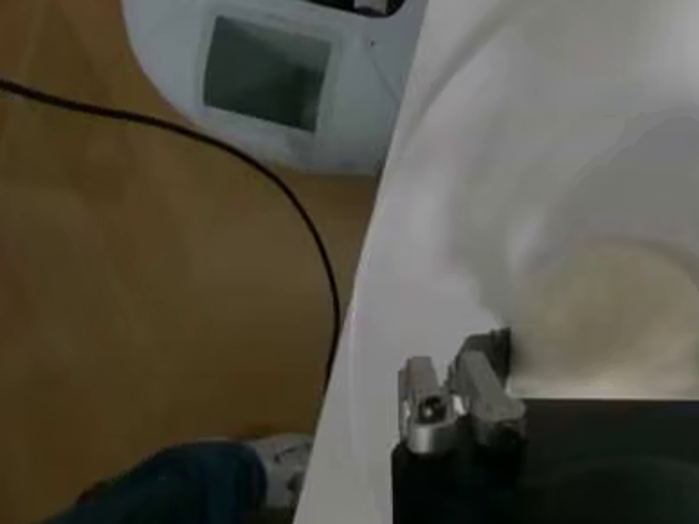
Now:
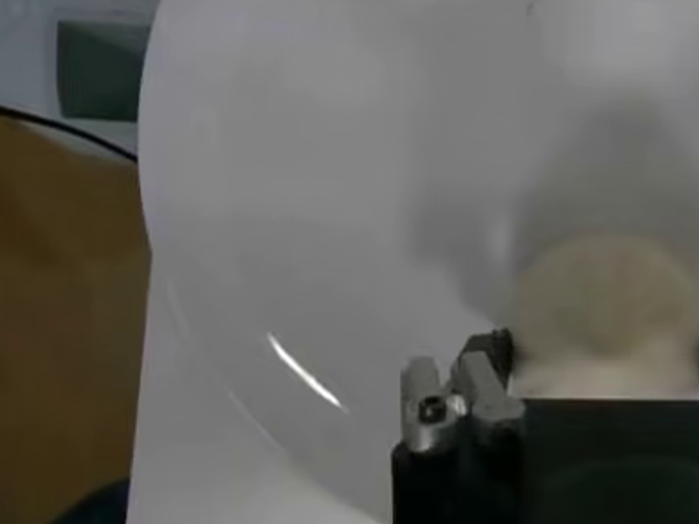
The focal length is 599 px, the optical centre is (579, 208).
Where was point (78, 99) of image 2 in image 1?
[217, 92]
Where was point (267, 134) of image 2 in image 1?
[470, 293]
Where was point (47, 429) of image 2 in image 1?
[129, 378]
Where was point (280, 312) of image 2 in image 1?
hidden
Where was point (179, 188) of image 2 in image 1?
[382, 336]
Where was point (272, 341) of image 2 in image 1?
hidden
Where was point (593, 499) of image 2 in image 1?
on the gripper
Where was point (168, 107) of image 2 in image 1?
[387, 257]
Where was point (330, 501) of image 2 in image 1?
out of view
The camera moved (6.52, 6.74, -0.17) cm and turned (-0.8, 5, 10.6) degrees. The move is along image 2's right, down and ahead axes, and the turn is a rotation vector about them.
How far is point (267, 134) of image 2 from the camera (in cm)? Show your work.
Same point in image 1: (470, 293)
Lens distortion: small
Corrected for the turn = (470, 293) rotated by (0.8, -5, -10.6) degrees = (433, 310)
Parallax in y = 310 - 134 = 176 px
Pixels from centre = 310 - 208 = 102 px
Depth = (focal length * move down - pixels from centre * move ahead) / parallax = (599 * 6.74 - 102 * (-0.17)) / 176 = (4037.26 - (-17.34)) / 176 = 4054.6 / 176 = 23.0 cm
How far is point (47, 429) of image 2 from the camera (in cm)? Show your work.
Same point in image 1: (129, 378)
Lens distortion: small
Corrected for the turn = (129, 378) rotated by (0.8, -5, -10.6) degrees = (86, 471)
Parallax in y = 471 - 429 = 42 px
Pixels from centre = 471 - 208 = 263 px
Depth = (focal length * move down - pixels from centre * move ahead) / parallax = (599 * 6.74 - 263 * (-0.17)) / 42 = (4037.26 - (-44.71)) / 42 = 4081.97 / 42 = 97.2 cm
